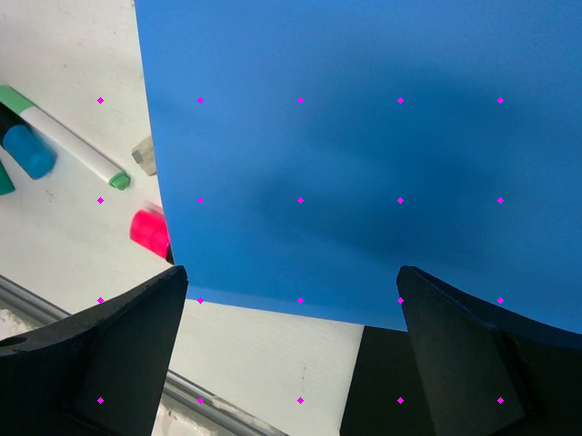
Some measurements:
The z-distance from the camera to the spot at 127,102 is 229mm.
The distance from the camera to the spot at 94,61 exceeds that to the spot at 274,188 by 38mm.
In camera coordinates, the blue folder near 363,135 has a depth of 167mm.
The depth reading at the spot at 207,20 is 170mm.
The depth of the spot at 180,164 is 201mm.
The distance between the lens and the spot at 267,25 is 162mm.
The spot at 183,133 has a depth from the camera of 194mm.
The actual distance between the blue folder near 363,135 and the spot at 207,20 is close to 93mm.
